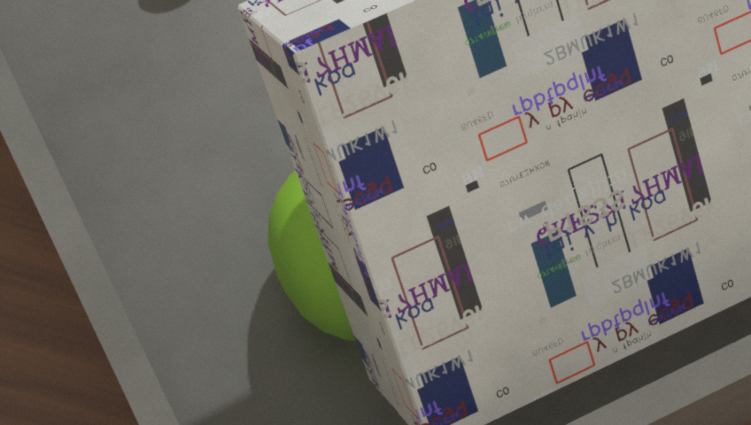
So which is further, the surface at (x=70, y=19) or the surface at (x=376, y=109)? Tell me briefly. -> The surface at (x=70, y=19) is further.
What's the depth of the surface at (x=237, y=252) in this frame in mm? Tell me briefly. -> Somewhere near 969 mm.
I'd like the distance from the camera to the surface at (x=176, y=18). Use mm. Tell me briefly. -> Roughly 998 mm.
From the viewpoint of this shot, is the surface at (x=398, y=83) under 400 mm away? (yes/no) -> No.
